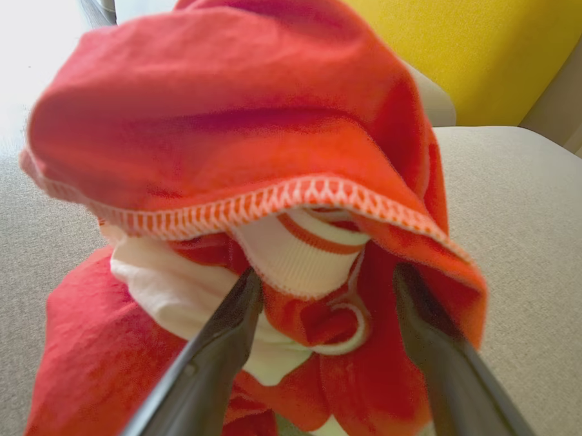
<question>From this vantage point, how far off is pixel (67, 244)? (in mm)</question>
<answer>About 636 mm.</answer>
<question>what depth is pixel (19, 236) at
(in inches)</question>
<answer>The camera is 25 in from pixel (19, 236).</answer>
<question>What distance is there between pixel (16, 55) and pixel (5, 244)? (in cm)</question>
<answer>It's about 83 cm.</answer>
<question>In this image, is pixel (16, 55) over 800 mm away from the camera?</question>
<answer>Yes.</answer>
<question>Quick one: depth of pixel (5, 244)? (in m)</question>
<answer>Looks like 0.61 m.</answer>
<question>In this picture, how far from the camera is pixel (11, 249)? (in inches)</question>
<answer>That's 24 in.</answer>
